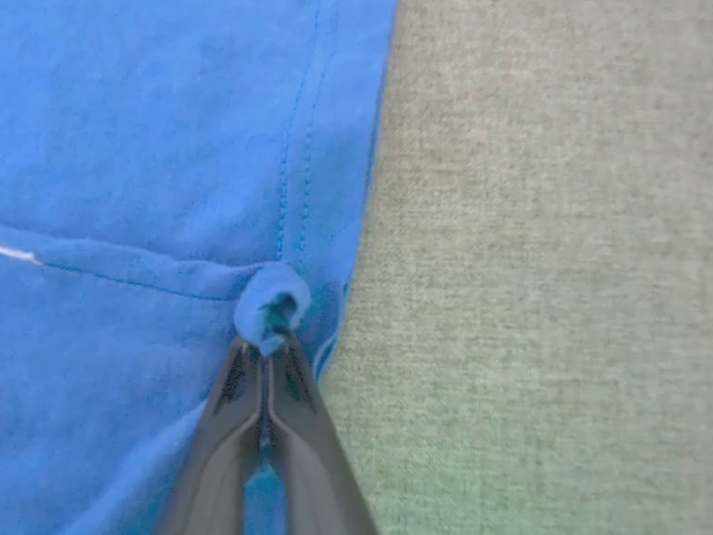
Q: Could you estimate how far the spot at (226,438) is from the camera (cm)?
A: 6.7 centimetres
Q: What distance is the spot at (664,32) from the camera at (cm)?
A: 12.8 centimetres
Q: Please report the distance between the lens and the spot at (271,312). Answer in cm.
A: 8.9 centimetres
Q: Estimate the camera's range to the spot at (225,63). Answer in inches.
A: 4.2 inches
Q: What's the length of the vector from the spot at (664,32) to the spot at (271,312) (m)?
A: 0.121 metres
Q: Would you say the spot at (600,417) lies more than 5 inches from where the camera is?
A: Nope
